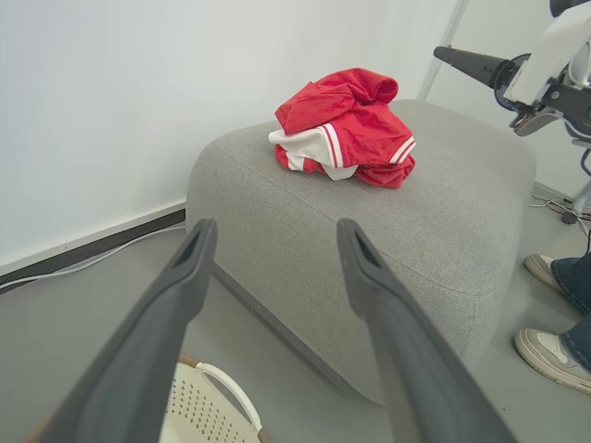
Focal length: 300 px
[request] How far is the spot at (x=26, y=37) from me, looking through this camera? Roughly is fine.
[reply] Estimated at 34 cm.
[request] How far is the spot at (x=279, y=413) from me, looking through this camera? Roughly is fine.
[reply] Estimated at 47 cm.
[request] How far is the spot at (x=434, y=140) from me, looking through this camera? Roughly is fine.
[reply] Estimated at 66 cm.
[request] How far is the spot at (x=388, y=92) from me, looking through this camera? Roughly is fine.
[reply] Estimated at 42 cm.
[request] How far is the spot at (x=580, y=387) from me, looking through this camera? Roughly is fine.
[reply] Estimated at 64 cm.
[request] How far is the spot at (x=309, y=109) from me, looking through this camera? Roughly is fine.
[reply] Estimated at 42 cm.
